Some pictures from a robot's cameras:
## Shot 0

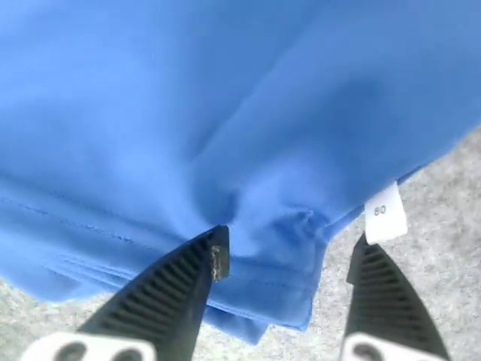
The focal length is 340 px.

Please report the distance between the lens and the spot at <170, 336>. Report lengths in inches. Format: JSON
{"result_in": 3}
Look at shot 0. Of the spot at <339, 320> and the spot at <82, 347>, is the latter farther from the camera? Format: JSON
{"result": false}
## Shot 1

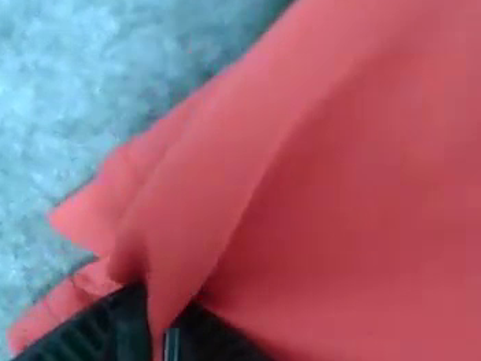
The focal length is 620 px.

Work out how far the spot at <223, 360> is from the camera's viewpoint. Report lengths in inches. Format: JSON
{"result_in": 4}
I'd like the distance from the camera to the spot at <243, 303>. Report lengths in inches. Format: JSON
{"result_in": 5}
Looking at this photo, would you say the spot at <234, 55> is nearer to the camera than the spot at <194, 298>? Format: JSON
{"result": true}
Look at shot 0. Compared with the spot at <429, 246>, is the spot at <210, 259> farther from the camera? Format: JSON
{"result": false}
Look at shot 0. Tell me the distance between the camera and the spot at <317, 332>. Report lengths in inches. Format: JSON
{"result_in": 7}
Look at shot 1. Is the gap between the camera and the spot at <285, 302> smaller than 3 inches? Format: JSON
{"result": false}
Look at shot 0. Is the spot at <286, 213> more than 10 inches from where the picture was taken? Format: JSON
{"result": false}
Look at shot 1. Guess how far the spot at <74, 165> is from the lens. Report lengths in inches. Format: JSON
{"result_in": 4}
